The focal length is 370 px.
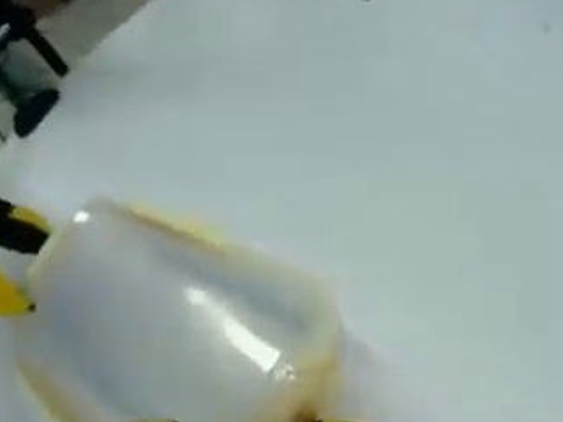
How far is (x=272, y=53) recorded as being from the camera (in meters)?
0.38

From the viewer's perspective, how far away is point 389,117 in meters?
0.28

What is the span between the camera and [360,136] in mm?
272

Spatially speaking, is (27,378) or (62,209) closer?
(27,378)

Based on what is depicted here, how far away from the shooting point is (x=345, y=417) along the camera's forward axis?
0.554 feet

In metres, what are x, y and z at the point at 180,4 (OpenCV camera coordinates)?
(-0.168, -0.376, 0.582)

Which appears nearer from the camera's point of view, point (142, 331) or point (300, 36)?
point (142, 331)

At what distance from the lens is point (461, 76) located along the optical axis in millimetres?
280

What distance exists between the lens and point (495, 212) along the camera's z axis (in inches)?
8.15

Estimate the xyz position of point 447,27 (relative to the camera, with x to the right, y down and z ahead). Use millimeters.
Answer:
(174, -190, 326)

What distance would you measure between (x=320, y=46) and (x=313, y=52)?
11 millimetres

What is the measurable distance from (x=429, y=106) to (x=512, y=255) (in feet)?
0.44

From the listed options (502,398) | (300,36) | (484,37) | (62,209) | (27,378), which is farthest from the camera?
(300,36)

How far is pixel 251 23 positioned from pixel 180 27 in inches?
5.49

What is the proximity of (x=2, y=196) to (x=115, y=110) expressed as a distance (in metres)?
0.21

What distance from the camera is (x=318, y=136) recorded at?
284mm

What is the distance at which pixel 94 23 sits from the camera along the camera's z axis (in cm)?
319.1

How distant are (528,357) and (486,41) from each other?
11.36 inches

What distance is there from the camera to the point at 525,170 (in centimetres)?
21.6

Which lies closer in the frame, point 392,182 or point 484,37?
point 392,182

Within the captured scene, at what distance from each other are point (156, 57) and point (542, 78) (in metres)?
0.46

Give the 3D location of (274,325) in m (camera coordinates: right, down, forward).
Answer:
(-0.003, 0.052, 0.164)

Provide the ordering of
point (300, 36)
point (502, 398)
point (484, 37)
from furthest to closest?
point (300, 36) → point (484, 37) → point (502, 398)
